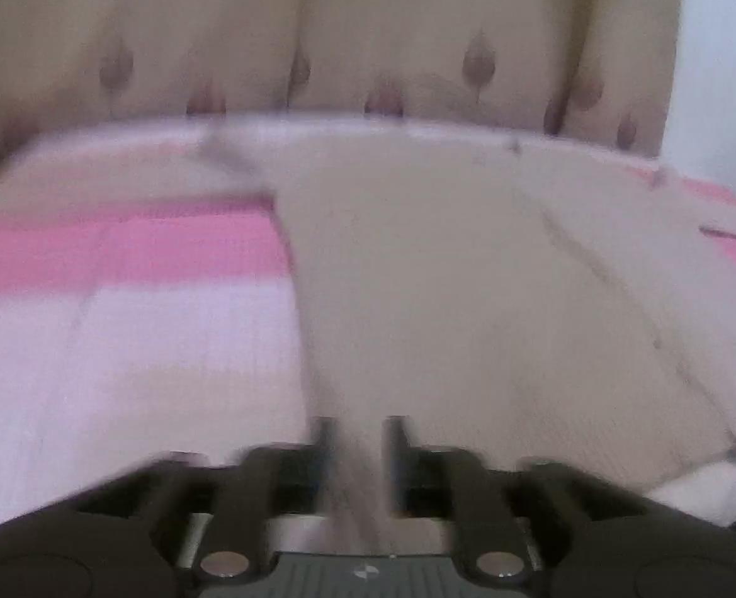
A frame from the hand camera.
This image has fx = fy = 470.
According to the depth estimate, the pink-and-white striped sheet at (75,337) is 9 inches from the camera.
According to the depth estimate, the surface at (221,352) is 10 inches from the camera.
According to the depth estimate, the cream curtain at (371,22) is 21 inches from the camera.
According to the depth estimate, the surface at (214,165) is 18 inches from the camera.
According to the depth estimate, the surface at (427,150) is 20 inches from the camera.
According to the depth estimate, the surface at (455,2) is 21 inches from the camera.
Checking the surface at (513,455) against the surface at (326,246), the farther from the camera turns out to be the surface at (326,246).
